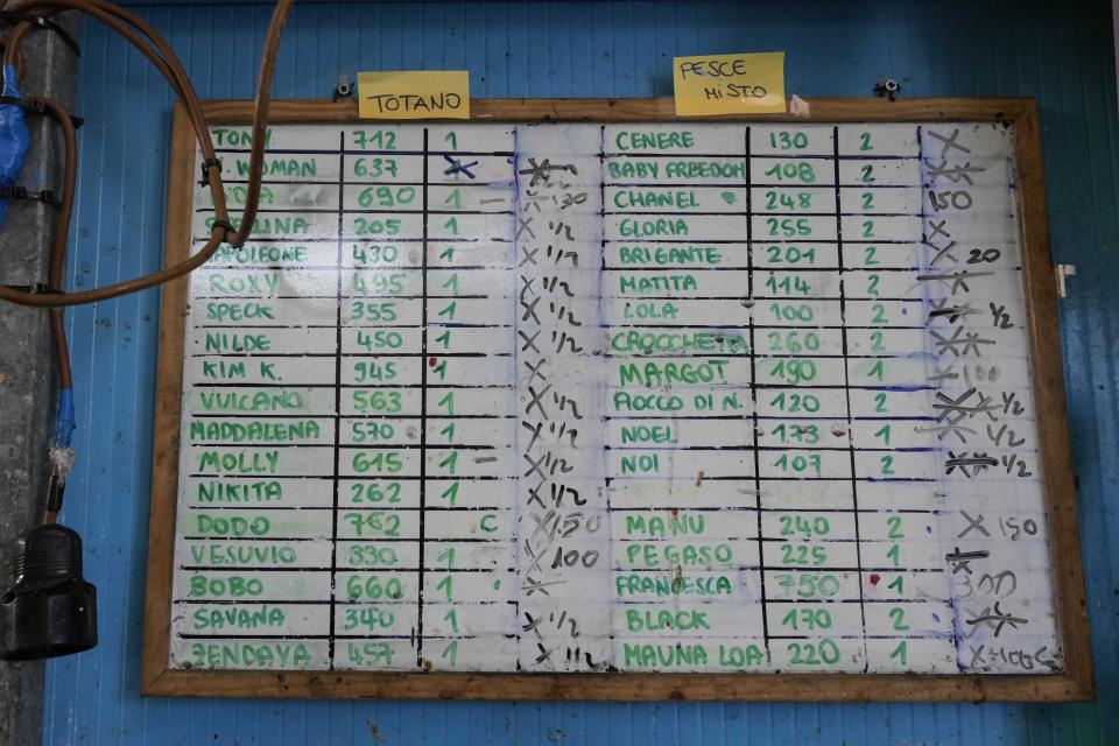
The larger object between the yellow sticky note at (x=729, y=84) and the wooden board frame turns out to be the wooden board frame.
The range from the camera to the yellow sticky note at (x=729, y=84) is 25.7 inches.
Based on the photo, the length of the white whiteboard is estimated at 22.6 inches.
